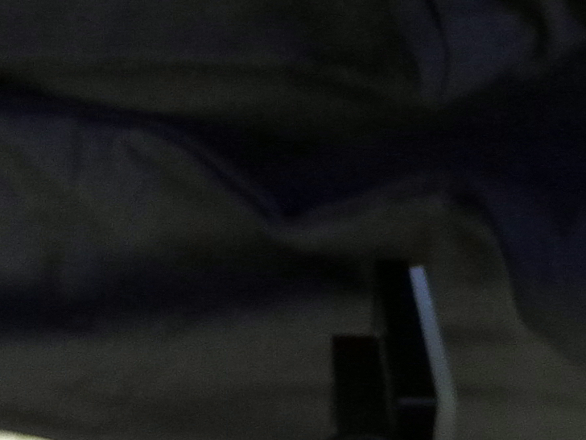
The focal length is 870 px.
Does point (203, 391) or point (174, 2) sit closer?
point (174, 2)

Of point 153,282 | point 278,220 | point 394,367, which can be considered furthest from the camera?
point 153,282

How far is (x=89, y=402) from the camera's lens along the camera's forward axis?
234 millimetres

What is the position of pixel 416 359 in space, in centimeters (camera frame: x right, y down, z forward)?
(1.6, 1.9, 11.4)

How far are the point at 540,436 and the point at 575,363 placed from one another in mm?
27

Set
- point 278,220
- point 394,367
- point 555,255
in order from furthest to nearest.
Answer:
point 278,220, point 555,255, point 394,367

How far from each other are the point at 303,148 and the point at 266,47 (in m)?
0.023

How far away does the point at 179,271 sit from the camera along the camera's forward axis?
211mm

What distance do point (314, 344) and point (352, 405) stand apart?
88mm

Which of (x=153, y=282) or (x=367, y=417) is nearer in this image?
(x=367, y=417)

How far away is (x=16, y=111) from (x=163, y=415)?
0.086 m

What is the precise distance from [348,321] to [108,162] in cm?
6.7

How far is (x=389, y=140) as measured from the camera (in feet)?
0.604

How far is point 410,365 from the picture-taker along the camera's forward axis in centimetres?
11.3

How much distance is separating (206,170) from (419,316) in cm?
8.3

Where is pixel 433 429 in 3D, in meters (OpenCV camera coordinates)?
(0.018, 0.026, 0.107)

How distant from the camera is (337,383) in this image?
0.122 metres

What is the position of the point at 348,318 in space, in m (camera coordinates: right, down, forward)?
(0.013, 0.023, 0.198)

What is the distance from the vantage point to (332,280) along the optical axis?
0.652 ft

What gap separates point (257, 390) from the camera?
217 millimetres

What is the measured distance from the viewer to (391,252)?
7.27 inches

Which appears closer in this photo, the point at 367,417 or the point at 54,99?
the point at 367,417

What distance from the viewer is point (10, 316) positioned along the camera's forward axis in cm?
23.1
